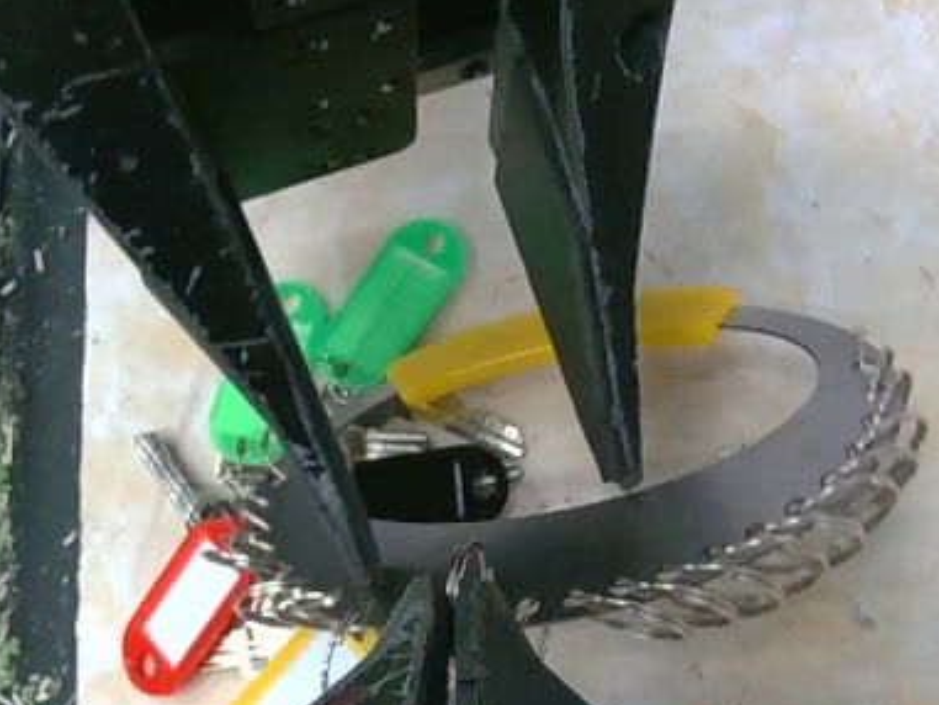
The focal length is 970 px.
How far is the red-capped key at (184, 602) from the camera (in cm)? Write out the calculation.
Actual size: about 2.2 cm
Edge pixels: (157, 584), (228, 632)
Size in the image = sqrt((228 - 157)^2 + (632 - 584)^2) = 86 px
Depth = focal length * actual size / size in the image = 970 * 2.2 / 86 = 24.8 cm
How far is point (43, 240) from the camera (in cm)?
28.3
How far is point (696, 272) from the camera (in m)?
0.230
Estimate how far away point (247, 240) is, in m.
0.139
